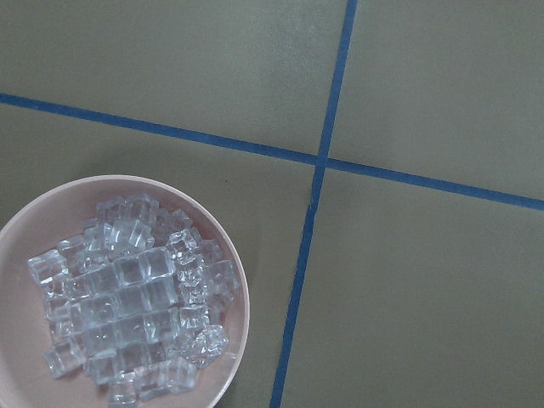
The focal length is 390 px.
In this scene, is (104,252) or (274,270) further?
(274,270)

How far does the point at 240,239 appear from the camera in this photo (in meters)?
0.39

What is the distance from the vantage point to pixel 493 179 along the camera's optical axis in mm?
400

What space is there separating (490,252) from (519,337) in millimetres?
88

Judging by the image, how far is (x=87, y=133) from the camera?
1.290 ft

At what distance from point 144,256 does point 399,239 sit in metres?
0.24

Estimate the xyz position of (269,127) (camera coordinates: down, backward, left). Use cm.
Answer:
(-7.6, -39.8, 0.3)

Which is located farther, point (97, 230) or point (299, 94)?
point (299, 94)

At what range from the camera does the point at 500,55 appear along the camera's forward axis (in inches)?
16.15

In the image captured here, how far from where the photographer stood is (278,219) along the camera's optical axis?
39.1 cm

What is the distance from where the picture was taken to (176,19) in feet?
1.33

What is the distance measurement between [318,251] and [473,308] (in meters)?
0.17

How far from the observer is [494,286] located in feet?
1.29

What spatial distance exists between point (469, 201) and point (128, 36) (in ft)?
1.26

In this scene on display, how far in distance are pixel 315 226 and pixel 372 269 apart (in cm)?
7.0

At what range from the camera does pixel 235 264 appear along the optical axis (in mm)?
300

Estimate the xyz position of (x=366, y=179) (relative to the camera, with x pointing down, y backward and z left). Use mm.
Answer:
(-23, -397, -95)

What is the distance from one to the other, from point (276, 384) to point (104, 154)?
11.13 inches

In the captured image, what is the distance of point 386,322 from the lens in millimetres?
387

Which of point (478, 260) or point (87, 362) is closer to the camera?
point (87, 362)

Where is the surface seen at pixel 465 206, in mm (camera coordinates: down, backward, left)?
(3, -397, -194)
